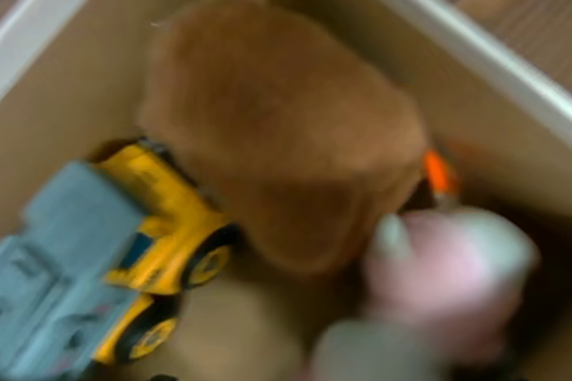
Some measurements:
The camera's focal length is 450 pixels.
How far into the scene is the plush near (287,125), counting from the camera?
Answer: About 0.138 meters
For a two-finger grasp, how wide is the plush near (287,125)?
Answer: About 0.065 meters
